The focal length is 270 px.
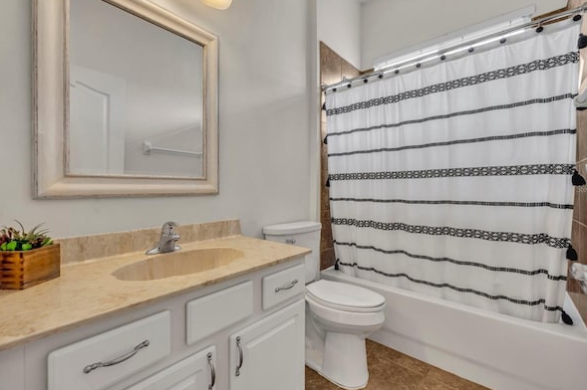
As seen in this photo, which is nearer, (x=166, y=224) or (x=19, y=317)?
(x=19, y=317)

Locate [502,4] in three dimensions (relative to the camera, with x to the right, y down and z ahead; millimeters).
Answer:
(1558, -1424, 2008)

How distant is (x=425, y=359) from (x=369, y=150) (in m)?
1.41

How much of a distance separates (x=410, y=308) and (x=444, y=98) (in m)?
1.33

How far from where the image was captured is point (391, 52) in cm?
254

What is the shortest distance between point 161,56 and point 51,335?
4.00ft

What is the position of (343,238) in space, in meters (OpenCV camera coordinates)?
(0.39, 0.34, 2.18)

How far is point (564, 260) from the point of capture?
1341 mm

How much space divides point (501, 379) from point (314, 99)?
2.11 meters

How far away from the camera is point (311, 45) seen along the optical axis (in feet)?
7.11

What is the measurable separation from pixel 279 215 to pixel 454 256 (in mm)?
1119

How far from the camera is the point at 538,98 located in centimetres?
136

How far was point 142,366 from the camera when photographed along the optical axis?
28.9 inches

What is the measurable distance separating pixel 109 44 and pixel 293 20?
1.35 m

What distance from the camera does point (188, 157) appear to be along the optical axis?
4.63 ft

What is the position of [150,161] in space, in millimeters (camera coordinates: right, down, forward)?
(-672, -159, 1284)

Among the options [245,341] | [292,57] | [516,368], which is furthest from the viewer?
[292,57]

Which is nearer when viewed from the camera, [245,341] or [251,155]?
[245,341]

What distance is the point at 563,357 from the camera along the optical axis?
132 centimetres

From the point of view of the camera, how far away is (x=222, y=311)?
3.05ft

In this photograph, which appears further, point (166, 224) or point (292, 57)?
point (292, 57)

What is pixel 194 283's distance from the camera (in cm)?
85

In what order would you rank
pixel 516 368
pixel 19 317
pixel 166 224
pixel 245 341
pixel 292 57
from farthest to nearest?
pixel 292 57 → pixel 516 368 → pixel 166 224 → pixel 245 341 → pixel 19 317
